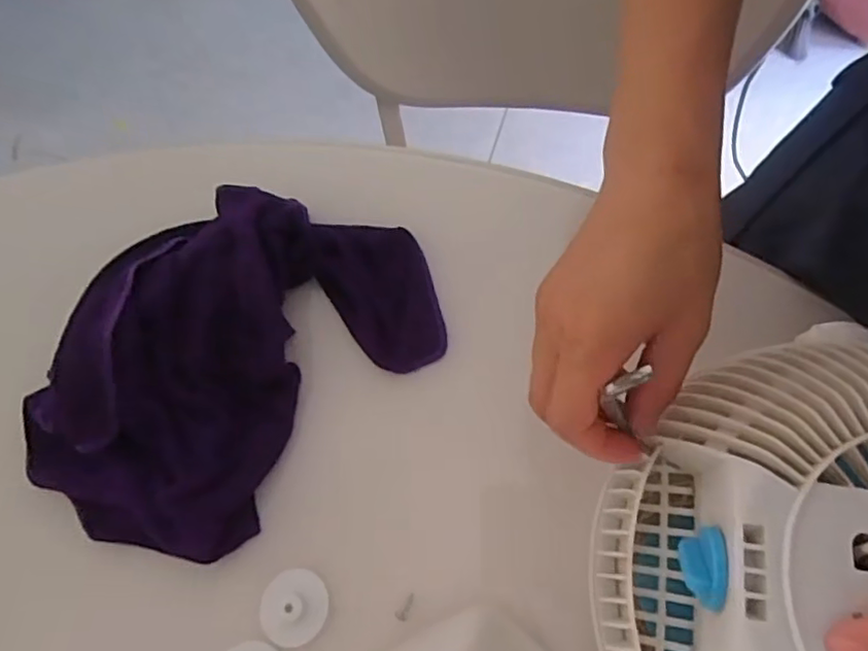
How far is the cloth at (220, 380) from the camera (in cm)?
37.4
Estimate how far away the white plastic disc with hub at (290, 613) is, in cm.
32.2
